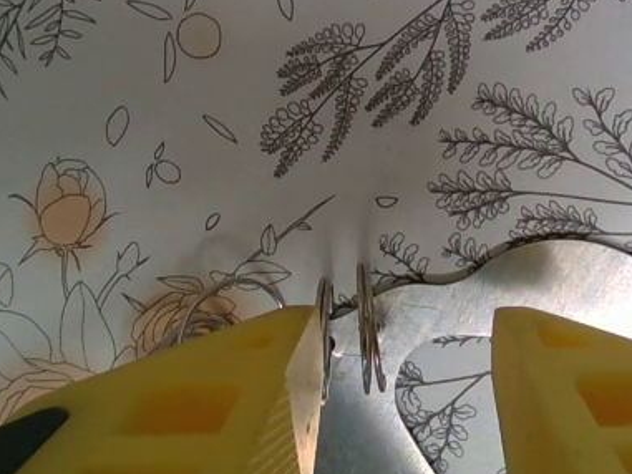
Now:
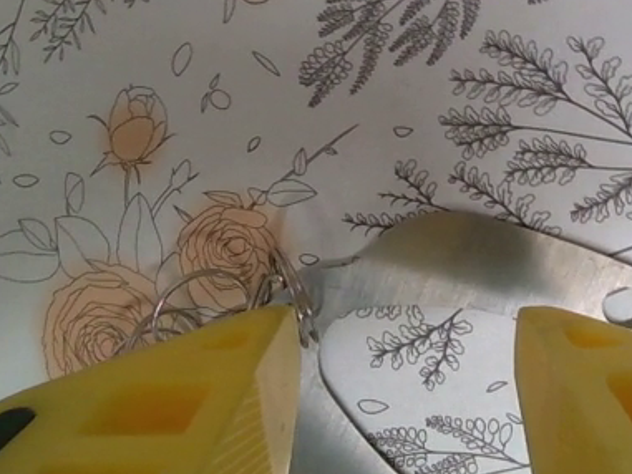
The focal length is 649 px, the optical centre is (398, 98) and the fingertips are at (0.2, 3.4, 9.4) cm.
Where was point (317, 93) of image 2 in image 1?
[283, 161]
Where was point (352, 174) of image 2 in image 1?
[330, 252]
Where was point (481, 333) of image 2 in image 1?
[486, 417]
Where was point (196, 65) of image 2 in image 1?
[135, 132]
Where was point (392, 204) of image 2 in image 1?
[379, 283]
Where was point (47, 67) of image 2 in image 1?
out of view
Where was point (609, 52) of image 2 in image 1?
[621, 104]
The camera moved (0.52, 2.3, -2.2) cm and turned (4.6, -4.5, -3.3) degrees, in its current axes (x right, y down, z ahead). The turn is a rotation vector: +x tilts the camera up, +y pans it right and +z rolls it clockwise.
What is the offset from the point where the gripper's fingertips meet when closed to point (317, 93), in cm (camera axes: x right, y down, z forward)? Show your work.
Match in image 1: (283, 161)
Lens distortion: small
With the camera's turn undone = (283, 161) rotated by (-4.6, 4.5, 3.3) degrees = (329, 208)
Parallax in y = 208 - 93 = 115 px
Pixels from centre = 208 - 98 = 110 px
Depth = (focal length * move down - pixels from centre * move ahead) / parallax = (649 * 2.3 - 110 * (-2.2)) / 115 = (1492.7 - (-242)) / 115 = 1734.7 / 115 = 15.1 cm
Right of the camera = (x - centre x) * depth / focal length = (317 - 398) * 15.1 / 649 = -1.9 cm
Down from the camera = (y - centre y) * depth / focal length = (93 - 98) * 15.1 / 649 = -0.1 cm
Offset = (right, down, depth) - fingertips = (-1.9, -0.1, 15.1) - (0.2, 3.4, 9.4) = (-2.1, -3.5, 5.7) cm
Would the fingertips close on that exact spot? no
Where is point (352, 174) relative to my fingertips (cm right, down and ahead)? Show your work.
Match in image 1: (330, 252)
Lens distortion: small
With the camera's turn undone = (330, 252) rotated by (-4.6, 4.5, 3.3) degrees = (370, 304)
Parallax in y = 304 - 174 = 130 px
Pixels from centre = 304 - 98 = 206 px
Depth = (focal length * move down - pixels from centre * move ahead) / parallax = (649 * 2.3 - 206 * (-2.2)) / 130 = (1492.7 - (-453.2)) / 130 = 1945.9 / 130 = 15.0 cm
Right of the camera = (x - centre x) * depth / focal length = (352 - 398) * 15.0 / 649 = -1.1 cm
Down from the camera = (y - centre y) * depth / focal length = (174 - 98) * 15.0 / 649 = 1.8 cm
Offset = (right, down, depth) - fingertips = (-1.1, 1.8, 15.0) - (0.2, 3.4, 9.4) = (-1.3, -1.6, 5.6) cm
Would the fingertips close on that exact spot? no
